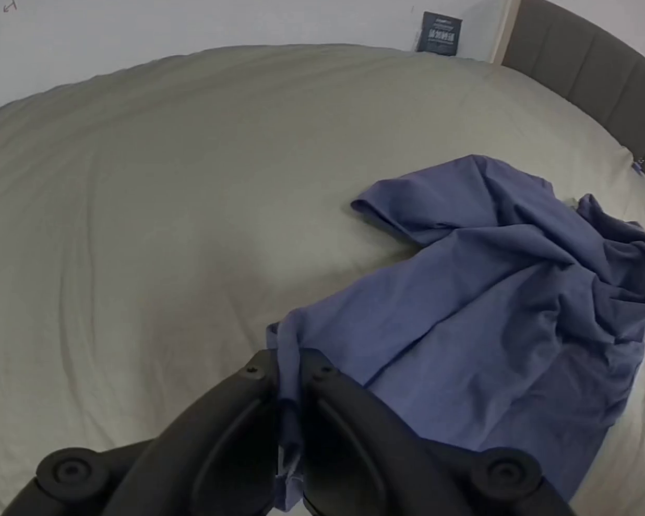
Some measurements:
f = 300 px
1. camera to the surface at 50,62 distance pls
Looks like 16.8 inches.
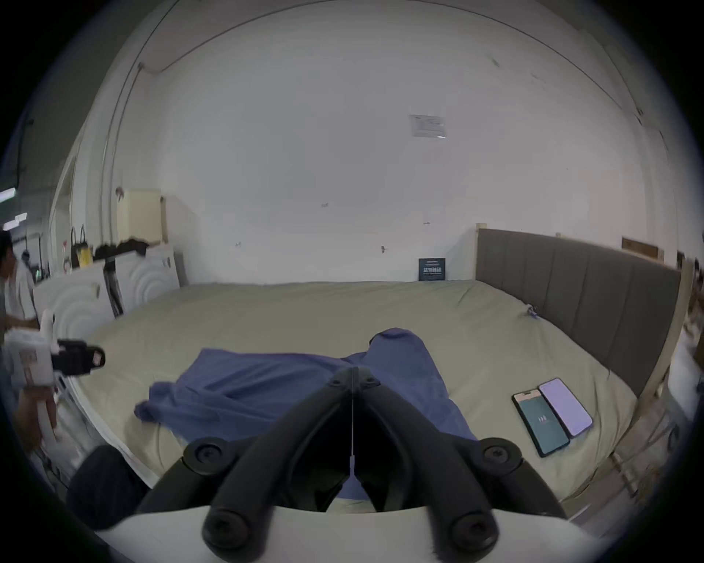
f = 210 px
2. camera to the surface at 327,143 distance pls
Looks like 42.9 inches.
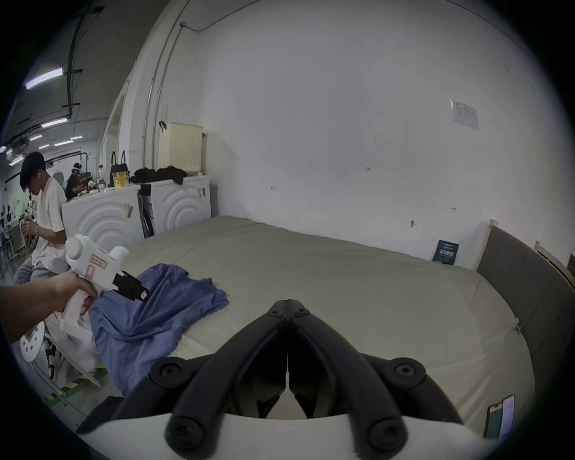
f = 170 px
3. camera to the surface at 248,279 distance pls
Looks like 23.7 inches.
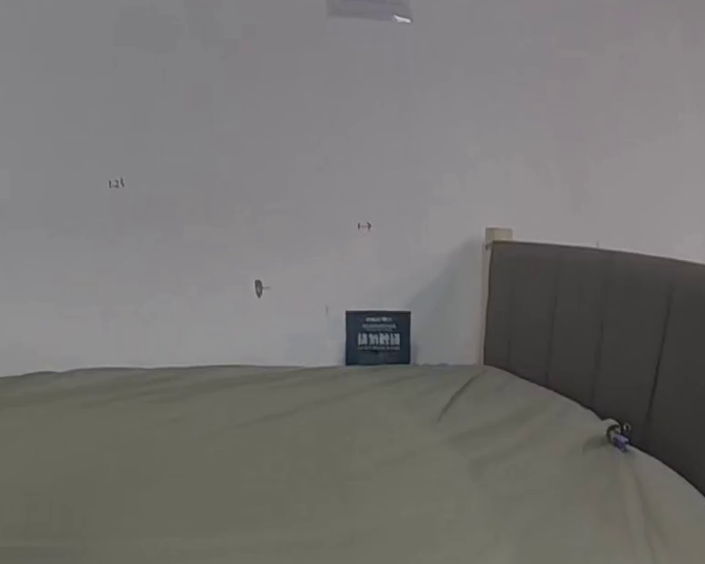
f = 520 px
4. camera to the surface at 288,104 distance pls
Looks like 50.3 inches.
